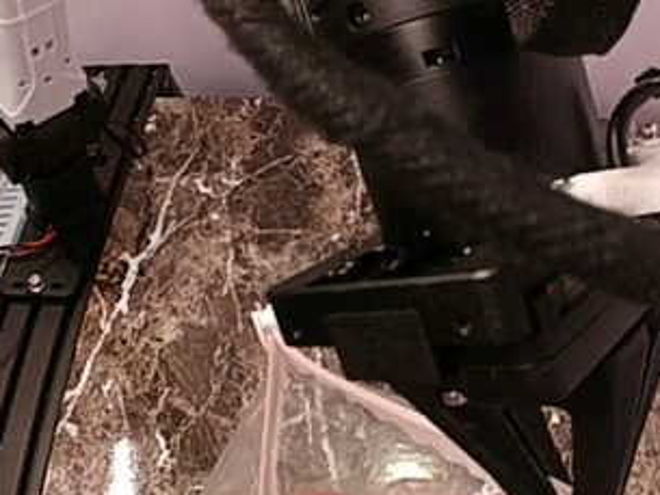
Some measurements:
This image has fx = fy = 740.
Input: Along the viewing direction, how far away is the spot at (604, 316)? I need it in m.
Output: I'd estimate 0.139 m.
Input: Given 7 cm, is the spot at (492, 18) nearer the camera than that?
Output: no
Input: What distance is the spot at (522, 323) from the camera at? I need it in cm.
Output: That's 12.2 cm.
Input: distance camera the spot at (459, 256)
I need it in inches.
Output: Close to 5.6 in.
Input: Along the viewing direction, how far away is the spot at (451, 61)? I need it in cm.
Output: About 14.0 cm from the camera.
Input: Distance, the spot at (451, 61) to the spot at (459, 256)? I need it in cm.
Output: About 3.8 cm, straight-line.
